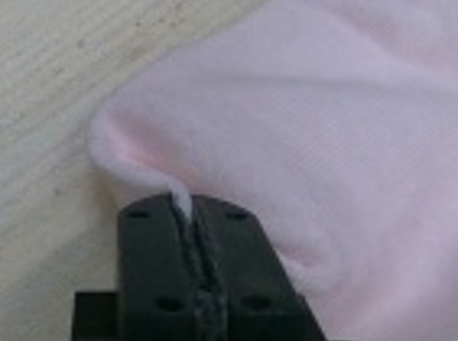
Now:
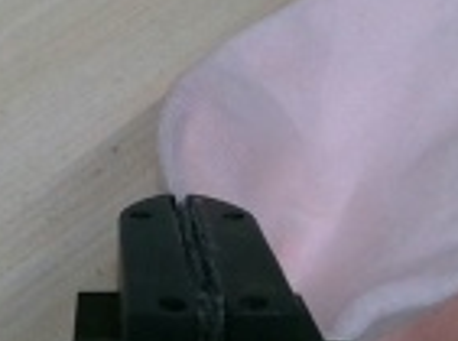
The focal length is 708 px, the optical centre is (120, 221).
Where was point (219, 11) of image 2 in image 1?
out of view
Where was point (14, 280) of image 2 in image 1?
out of view
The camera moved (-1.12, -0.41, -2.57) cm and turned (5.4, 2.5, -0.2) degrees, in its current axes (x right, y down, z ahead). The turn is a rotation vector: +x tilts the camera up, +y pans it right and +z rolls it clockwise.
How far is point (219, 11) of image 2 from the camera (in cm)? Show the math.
Match in image 1: out of view, so can't triangulate
Depth by eye ≈ 17.5 cm
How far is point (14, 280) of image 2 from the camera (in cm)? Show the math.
Match in image 1: out of view, so can't triangulate
Depth by eye ≈ 14.5 cm
